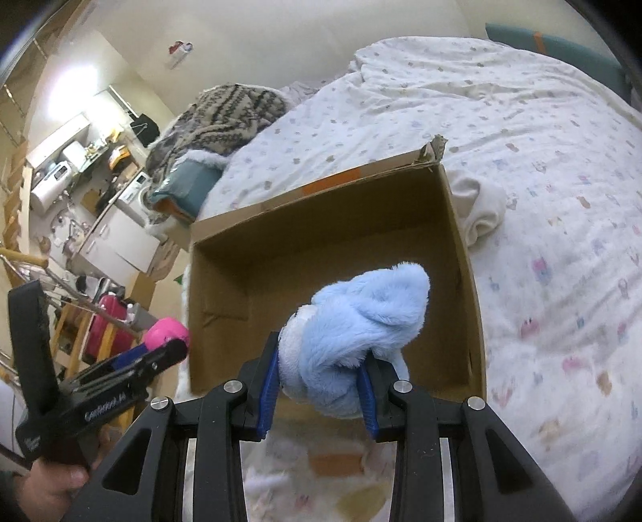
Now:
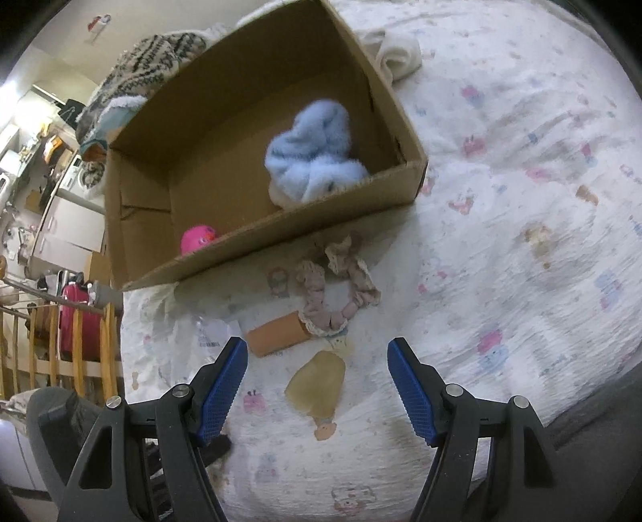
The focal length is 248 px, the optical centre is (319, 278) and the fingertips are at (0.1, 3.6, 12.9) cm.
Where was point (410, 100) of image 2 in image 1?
[487, 268]
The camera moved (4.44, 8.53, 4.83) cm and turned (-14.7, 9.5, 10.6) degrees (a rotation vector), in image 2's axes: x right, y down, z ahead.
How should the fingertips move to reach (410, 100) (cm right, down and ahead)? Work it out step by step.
In image 1: (487, 268)
Lens distortion: too large to triangulate
Estimated depth ≈ 20.0 cm
Right of the camera ≈ 9.7 cm
Down from the camera ≈ -19.0 cm
From the fingertips = (right, down, depth) - fingertips = (9.7, -19.0, 20.0) - (0.1, 3.6, 12.9) = (9.6, -22.6, 7.1) cm
Between the fingers? no
